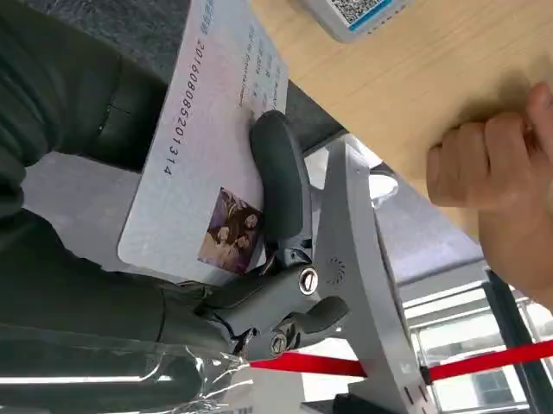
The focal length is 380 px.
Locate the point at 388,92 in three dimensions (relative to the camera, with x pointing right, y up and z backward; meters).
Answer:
(0.076, 0.078, -0.253)

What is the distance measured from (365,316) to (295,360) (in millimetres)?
307

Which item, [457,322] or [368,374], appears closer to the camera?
[368,374]

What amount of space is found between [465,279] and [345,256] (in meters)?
2.621

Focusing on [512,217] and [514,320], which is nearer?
[512,217]

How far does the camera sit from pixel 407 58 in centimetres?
22.9

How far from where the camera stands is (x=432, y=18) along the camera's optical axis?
20.7 centimetres

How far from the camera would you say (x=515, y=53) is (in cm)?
23.6

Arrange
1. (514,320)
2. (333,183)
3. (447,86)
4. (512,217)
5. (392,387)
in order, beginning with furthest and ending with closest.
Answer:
(514,320) → (333,183) → (392,387) → (512,217) → (447,86)

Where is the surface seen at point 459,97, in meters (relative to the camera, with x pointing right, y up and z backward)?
(0.131, 0.079, -0.264)

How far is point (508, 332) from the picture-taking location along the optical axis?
312.6 cm

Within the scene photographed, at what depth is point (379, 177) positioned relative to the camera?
5.507ft

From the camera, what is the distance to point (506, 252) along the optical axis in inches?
16.51

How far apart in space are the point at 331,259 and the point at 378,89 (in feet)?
3.555

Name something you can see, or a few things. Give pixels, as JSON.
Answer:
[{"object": "card", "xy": [206, 154]}, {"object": "sensor", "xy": [349, 13]}]

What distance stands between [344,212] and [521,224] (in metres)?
0.960

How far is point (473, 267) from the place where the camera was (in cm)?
334.8

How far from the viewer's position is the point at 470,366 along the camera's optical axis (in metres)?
1.371
